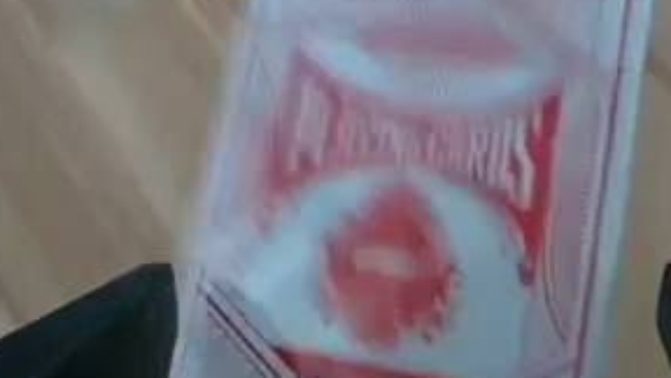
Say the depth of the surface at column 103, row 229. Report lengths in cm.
14.6 cm

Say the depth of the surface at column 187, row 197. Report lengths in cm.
14.4 cm

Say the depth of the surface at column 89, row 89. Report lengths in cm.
15.2 cm

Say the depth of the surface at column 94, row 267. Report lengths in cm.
14.5 cm

